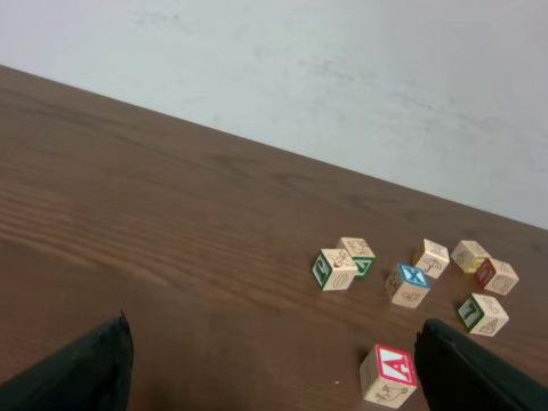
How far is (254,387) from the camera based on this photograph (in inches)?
10.16

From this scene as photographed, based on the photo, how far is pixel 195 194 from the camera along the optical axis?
0.430 metres

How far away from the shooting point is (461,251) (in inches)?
18.62

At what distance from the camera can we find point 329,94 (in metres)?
0.566

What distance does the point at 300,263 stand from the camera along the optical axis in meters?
0.387

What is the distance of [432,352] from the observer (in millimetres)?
87

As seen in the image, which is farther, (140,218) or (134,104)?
(134,104)

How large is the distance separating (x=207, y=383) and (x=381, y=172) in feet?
1.572

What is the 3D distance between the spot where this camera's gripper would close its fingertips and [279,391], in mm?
193

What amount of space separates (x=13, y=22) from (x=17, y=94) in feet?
0.391

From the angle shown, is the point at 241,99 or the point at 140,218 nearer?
the point at 140,218

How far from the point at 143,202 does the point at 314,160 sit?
314 mm

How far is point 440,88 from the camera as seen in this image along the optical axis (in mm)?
557

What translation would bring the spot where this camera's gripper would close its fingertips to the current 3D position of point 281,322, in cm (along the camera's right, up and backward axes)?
(0.7, -6.5, -21.9)

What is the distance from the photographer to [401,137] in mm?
598

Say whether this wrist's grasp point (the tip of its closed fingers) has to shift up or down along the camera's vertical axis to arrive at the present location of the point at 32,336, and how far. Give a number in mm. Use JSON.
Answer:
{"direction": "down", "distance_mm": 51}

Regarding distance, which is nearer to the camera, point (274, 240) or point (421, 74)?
point (274, 240)

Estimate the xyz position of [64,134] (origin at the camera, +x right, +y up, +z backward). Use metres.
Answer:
(-0.255, 0.087, -0.450)

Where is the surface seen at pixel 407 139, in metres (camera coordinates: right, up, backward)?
(0.216, 0.107, -0.600)

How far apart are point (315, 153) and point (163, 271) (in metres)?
0.368

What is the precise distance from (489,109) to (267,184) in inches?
14.57

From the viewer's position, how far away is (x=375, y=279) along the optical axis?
0.403 m

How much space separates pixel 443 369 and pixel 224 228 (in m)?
0.326

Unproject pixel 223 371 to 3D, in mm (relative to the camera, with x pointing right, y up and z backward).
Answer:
(-36, -117, -261)

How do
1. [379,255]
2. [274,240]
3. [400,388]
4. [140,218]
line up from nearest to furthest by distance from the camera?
[400,388] < [140,218] < [274,240] < [379,255]

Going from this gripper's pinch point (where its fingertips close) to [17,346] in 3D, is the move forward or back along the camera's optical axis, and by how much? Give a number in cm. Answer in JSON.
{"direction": "forward", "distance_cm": 13.6}

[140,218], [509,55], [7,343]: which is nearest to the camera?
[7,343]
